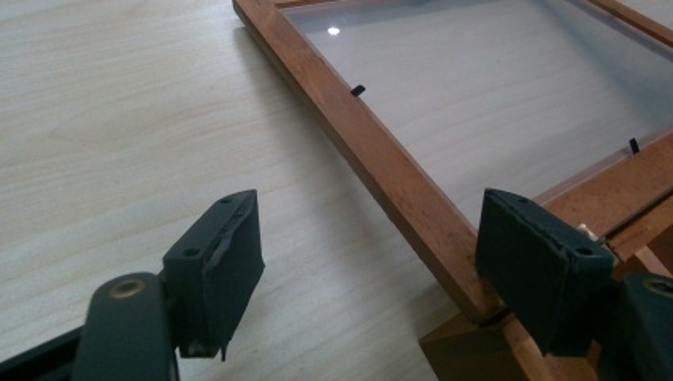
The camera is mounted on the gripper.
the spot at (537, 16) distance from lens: 27.4 centimeters.
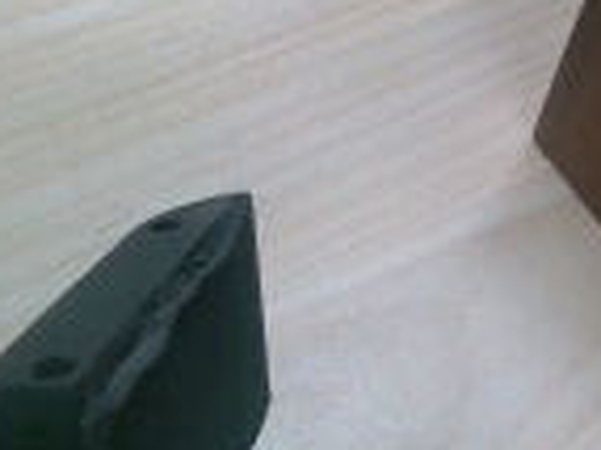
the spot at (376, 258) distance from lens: 18.4 centimeters.
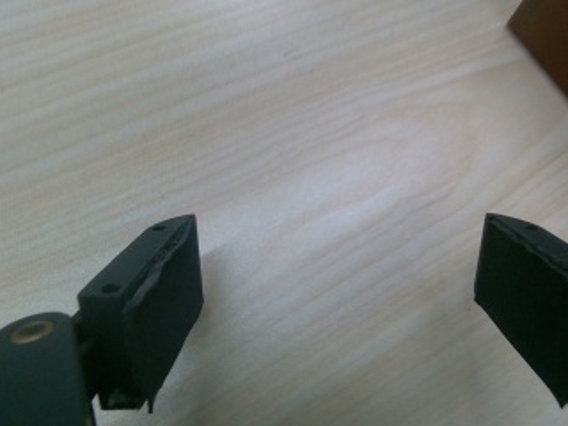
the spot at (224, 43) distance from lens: 14.5 centimeters.
